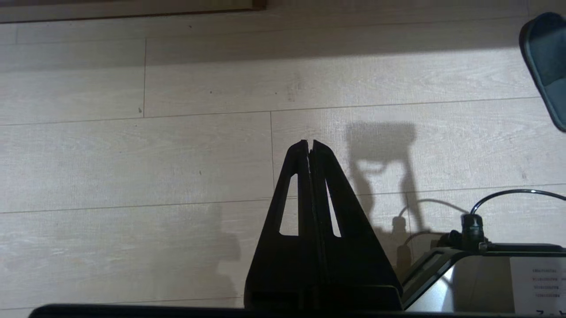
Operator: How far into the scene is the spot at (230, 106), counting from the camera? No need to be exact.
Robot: 65 centimeters
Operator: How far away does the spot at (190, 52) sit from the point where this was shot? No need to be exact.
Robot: 67 centimeters
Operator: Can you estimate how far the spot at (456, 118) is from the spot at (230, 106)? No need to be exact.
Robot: 51 centimeters
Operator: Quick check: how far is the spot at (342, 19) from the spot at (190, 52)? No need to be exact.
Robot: 36 centimeters
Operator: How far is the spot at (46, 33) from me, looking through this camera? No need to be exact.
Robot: 67 centimeters
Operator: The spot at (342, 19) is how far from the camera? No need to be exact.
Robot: 67 centimeters
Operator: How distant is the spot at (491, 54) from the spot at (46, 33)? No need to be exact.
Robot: 104 centimeters
